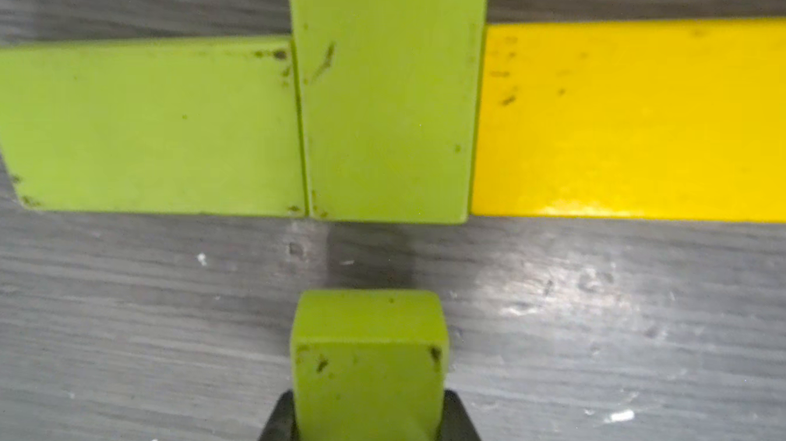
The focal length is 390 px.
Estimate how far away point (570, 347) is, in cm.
9.6
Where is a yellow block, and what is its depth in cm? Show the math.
Location: (647, 118)
Endpoints: (690, 21), (690, 219)
Span in pixels = 219 − 21 = 198 px
Physical span ≈ 3.0 cm
Distance = focal length × physical span / span in pixels = 390 × 3.0 / 198 = 5.9 cm
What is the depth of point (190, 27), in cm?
7.7
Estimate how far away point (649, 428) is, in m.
0.103
